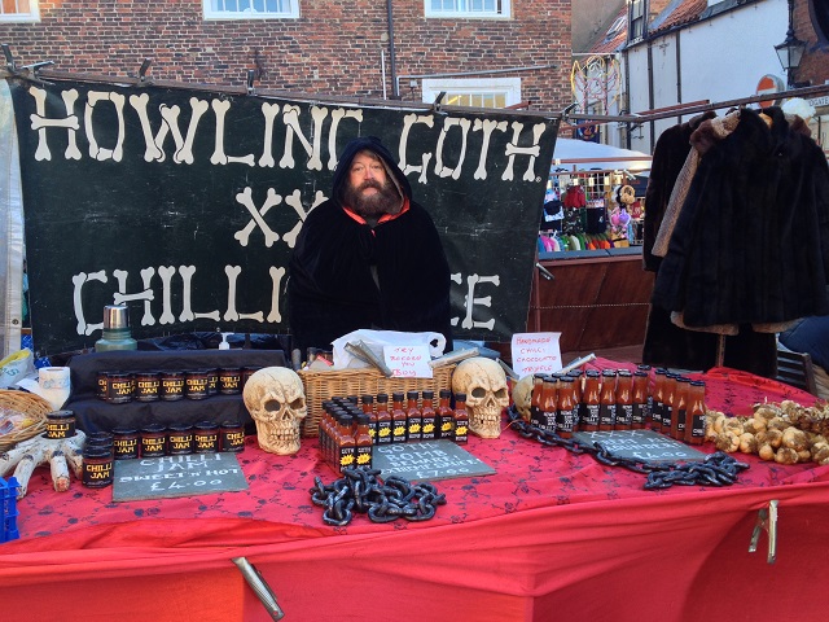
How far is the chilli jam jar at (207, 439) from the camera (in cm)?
262.5
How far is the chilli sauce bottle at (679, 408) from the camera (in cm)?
288.3
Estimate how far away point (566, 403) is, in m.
2.885
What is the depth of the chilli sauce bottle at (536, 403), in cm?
292.0
